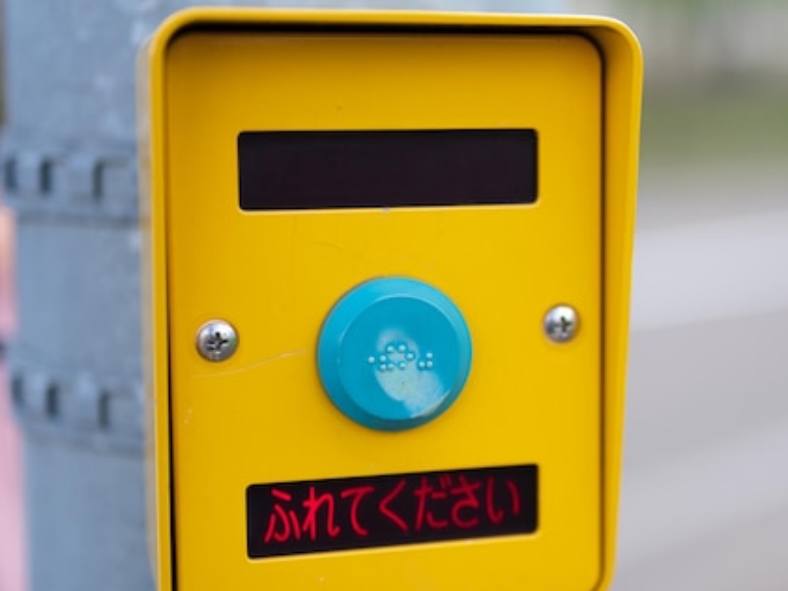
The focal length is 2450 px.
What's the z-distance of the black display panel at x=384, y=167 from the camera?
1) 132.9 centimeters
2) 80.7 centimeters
2) 80.7 centimeters
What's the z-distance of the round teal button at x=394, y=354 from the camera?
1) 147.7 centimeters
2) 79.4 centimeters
2) 79.4 centimeters
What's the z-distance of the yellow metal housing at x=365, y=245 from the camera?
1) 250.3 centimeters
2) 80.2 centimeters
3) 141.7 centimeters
2) 80.2 centimeters
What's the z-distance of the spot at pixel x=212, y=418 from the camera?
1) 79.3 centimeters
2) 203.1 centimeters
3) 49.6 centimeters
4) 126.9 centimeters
1) 79.3 centimeters
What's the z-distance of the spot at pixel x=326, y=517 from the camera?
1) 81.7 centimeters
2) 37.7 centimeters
1) 81.7 centimeters
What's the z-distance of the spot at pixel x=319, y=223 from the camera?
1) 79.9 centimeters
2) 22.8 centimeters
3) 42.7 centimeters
1) 79.9 centimeters
